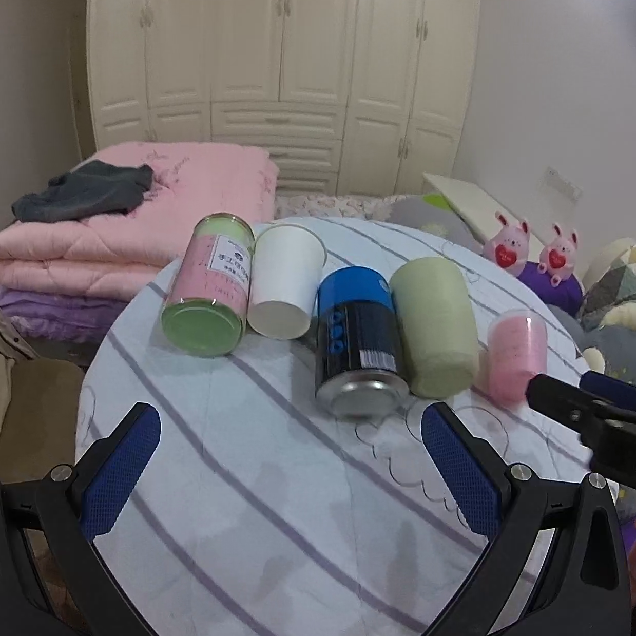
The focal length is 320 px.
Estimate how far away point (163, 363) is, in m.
0.250
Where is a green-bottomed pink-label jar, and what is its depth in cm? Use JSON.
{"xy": [206, 308], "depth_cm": 22.4}
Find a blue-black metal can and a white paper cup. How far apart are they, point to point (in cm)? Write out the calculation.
Blue-black metal can: at (360, 355), depth ≈ 19.5 cm
White paper cup: at (291, 257), depth ≈ 26.9 cm
Gap across the image ≈ 8.6 cm
Depth gap = 26.9 − 19.5 = 7.4 cm
Straight-line distance = √(gap across the image² + depth gap²) = √(8.6² + 7.4²) = 11.3 cm
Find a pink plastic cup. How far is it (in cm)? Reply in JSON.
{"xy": [516, 339], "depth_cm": 21.8}
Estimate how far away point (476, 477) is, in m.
0.067
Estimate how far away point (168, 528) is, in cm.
15.2
